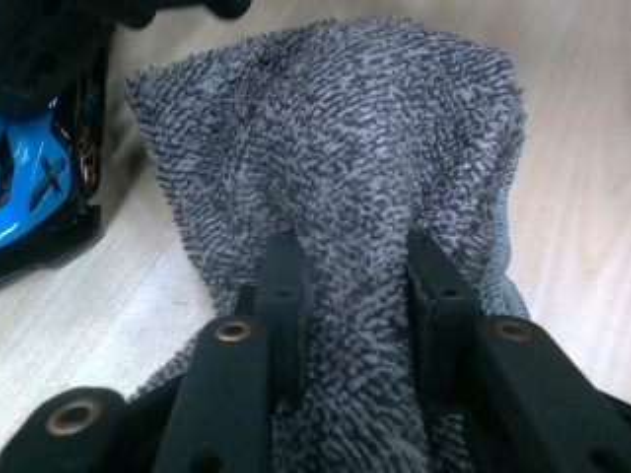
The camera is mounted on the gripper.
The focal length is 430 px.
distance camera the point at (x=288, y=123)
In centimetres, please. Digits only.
8.6

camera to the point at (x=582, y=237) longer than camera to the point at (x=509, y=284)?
yes

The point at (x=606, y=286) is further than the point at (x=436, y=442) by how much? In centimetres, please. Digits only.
7.1

